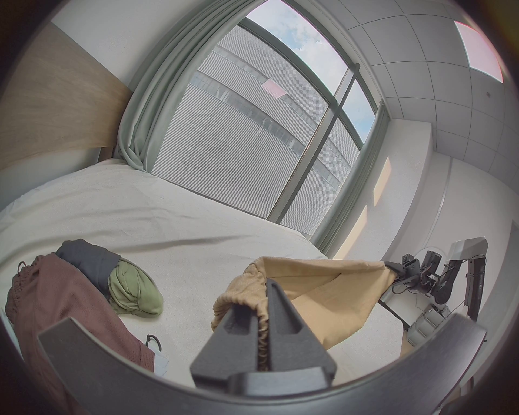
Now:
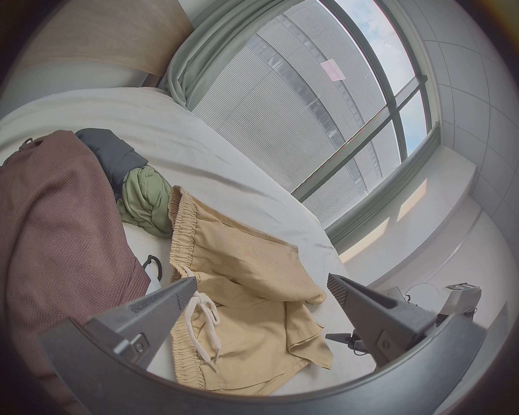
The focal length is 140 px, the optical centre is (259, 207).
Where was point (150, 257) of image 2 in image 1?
[148, 336]
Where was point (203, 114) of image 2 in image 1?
[162, 170]
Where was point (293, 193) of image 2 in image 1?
[270, 214]
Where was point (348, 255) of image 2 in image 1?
[342, 254]
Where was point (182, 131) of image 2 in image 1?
[144, 203]
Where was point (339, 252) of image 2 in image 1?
[332, 254]
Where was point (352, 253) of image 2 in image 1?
[344, 250]
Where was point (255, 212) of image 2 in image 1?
[230, 261]
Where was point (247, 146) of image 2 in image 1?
[211, 189]
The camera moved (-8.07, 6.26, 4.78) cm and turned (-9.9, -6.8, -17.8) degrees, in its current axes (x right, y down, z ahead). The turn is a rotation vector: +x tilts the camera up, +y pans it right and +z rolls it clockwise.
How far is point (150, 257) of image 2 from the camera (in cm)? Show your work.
Same point in image 1: (148, 336)
Lens distortion: too large to triangulate
Depth by eye ≈ 16.0 cm
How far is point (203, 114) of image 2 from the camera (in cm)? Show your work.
Same point in image 1: (162, 170)
Lens distortion: too large to triangulate
Depth by eye ≈ 93.5 cm
